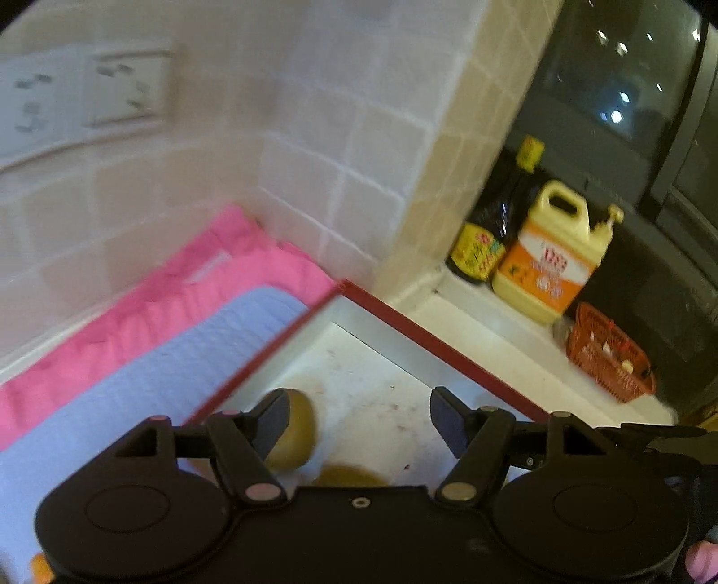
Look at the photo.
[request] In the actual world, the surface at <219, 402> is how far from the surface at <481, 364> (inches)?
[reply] 15.4 in
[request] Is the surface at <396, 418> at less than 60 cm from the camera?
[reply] yep
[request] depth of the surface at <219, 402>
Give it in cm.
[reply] 23.3 cm
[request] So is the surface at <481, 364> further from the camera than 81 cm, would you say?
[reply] nope
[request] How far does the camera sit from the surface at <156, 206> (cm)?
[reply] 28.6 cm
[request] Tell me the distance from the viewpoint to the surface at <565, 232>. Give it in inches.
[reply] 17.4 in
